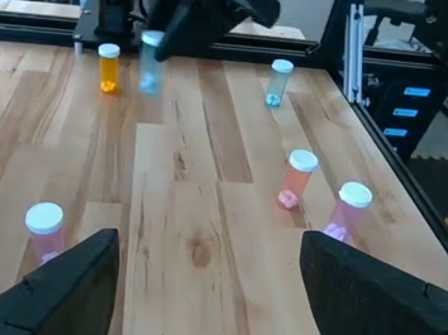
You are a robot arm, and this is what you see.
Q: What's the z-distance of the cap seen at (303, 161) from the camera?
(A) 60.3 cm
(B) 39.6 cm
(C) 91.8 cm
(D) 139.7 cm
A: B
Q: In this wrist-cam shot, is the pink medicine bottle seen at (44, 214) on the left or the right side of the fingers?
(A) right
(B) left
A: B
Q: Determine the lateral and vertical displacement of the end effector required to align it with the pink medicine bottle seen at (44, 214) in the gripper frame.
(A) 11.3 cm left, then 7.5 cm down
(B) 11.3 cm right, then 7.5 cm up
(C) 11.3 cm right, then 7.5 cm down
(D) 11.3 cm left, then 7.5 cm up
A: A
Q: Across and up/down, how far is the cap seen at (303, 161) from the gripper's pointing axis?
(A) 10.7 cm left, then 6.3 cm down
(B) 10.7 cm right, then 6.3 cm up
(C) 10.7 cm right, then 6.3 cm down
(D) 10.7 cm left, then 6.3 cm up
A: C
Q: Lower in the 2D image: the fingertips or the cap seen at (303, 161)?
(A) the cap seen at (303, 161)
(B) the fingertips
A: B
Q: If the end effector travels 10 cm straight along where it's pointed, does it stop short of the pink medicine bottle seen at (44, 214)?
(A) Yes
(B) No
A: A
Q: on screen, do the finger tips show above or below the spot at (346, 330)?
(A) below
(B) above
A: B
